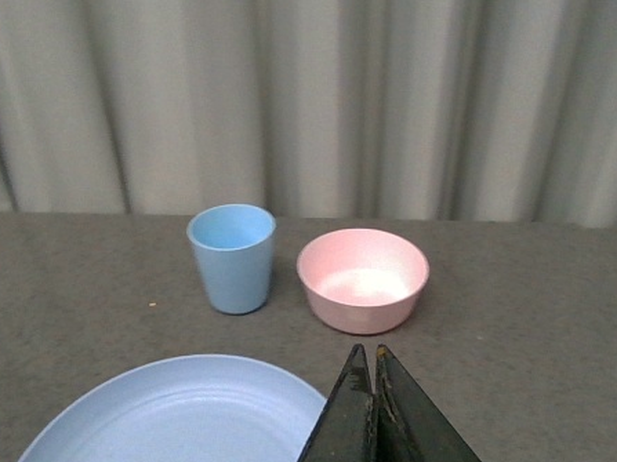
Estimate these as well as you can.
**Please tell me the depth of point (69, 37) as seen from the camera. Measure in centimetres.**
About 55.4 cm

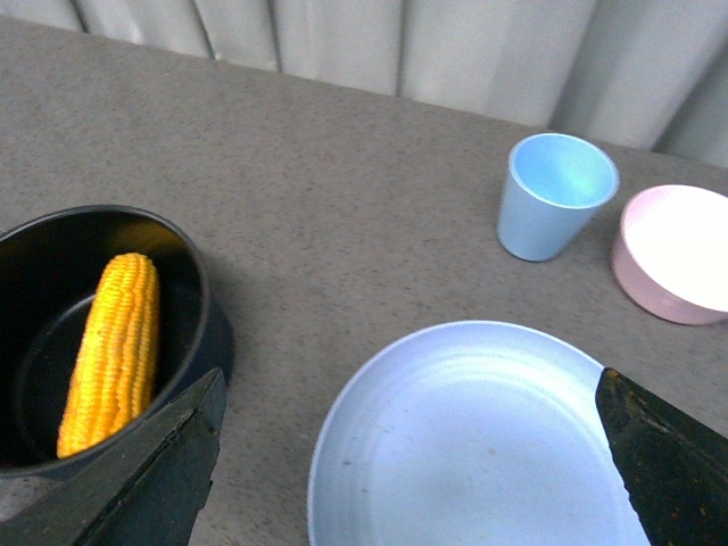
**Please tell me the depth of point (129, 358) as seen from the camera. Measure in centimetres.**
About 28.7 cm

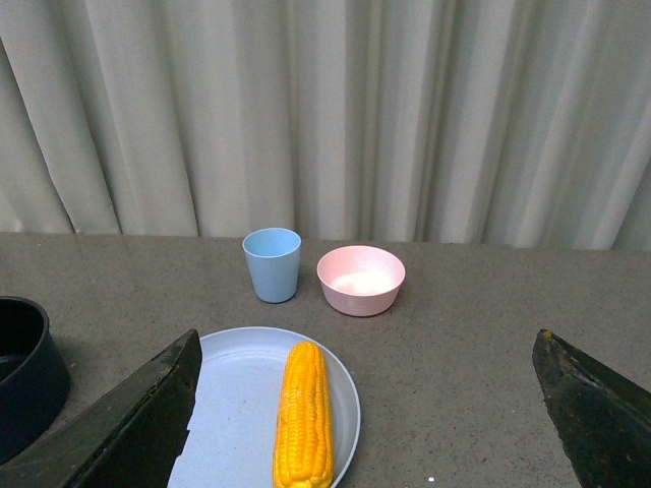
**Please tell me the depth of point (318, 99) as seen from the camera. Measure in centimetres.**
About 60.1 cm

